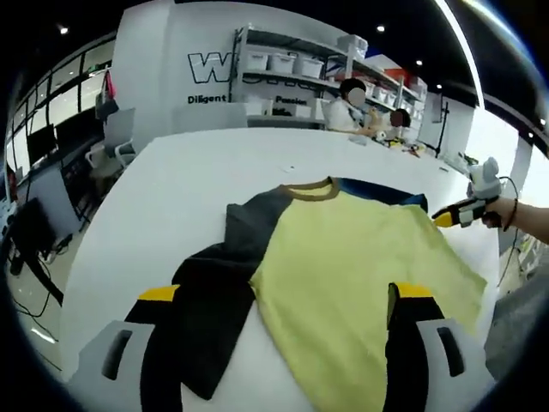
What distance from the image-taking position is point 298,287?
0.18 m

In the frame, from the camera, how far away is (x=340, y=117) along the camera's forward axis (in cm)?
129.9

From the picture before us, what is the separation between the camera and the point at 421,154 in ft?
3.92

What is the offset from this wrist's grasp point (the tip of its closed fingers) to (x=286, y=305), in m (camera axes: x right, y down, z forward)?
(0.011, 0.048, 0.037)

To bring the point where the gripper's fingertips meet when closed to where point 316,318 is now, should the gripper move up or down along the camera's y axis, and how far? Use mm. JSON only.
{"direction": "down", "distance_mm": 60}

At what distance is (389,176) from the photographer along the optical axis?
0.52 meters

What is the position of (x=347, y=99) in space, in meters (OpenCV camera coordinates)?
(0.613, -0.933, 1.328)

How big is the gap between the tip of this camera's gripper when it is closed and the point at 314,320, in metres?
0.07

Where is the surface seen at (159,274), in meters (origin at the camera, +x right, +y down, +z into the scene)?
(-0.142, 0.082, 0.171)

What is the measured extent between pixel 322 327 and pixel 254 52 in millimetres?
2279

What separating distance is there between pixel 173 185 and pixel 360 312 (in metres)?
0.40

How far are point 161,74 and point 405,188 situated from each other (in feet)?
8.77

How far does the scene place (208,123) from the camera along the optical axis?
92.9cm

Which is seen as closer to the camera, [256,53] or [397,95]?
[256,53]

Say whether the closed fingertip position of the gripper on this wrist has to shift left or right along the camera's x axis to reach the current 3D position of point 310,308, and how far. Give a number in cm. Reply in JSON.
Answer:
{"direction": "right", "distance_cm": 3.5}

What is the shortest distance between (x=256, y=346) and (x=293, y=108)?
8.366 ft

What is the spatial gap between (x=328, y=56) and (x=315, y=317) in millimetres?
3238

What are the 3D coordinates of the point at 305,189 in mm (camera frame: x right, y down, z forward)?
(55, -33, 366)

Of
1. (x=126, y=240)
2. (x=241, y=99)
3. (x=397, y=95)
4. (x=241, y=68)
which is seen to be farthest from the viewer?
(x=397, y=95)

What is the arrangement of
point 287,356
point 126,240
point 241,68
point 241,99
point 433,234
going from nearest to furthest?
point 287,356
point 126,240
point 433,234
point 241,68
point 241,99

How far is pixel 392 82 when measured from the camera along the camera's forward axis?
2.40 metres

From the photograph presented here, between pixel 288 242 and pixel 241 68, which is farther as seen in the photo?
pixel 241 68

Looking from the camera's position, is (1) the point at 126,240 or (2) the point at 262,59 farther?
(2) the point at 262,59

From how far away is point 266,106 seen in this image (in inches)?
76.13

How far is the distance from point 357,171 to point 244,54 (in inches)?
71.83

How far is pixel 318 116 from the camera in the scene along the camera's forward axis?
2.24 m

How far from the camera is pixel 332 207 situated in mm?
319
